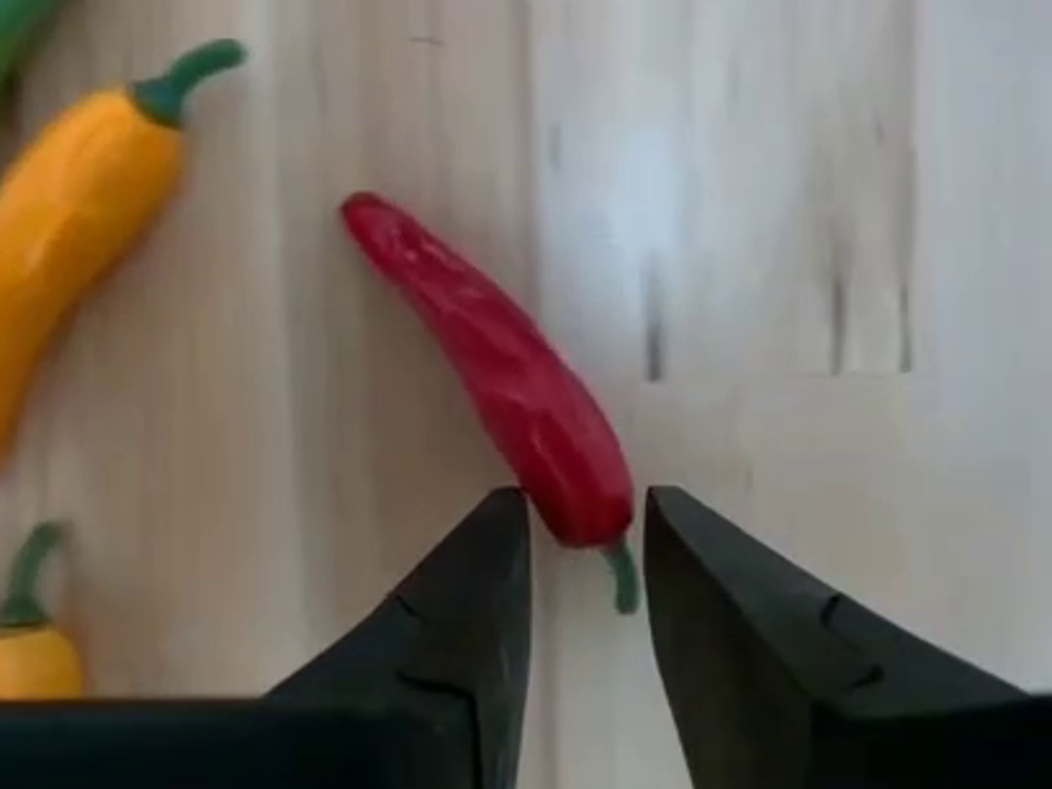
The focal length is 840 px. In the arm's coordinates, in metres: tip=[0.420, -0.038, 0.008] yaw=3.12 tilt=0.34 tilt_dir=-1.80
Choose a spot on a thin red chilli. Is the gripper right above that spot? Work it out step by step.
Thin red chilli: pixel (495, 361)
Spot straight below the gripper: (586, 527)
Offset right in the image ≈ -0.012 m
Offset up in the image ≈ 0.022 m
Image right, in the arm's axes = (cos(yaw), sin(yaw)) = (cos(3.12), sin(3.12)) = (-1.000, 0.022)
Image up, in the arm's axes = (-sin(yaw), cos(yaw)) = (-0.022, -1.000)
Move = offset right × image right + offset up × image up = -0.012 × (-1.000, 0.022) + 0.022 × (-0.022, -1.000) = (0.012, -0.022) m
New position = tip + move = (0.420, -0.038) + (0.012, -0.022) = (0.432, -0.060) m
Distance to move = √(0.012² + (-0.022)²) = 0.025 m
Lined up (within 0.02 m)? 0.025 ≥ 0.02, so no
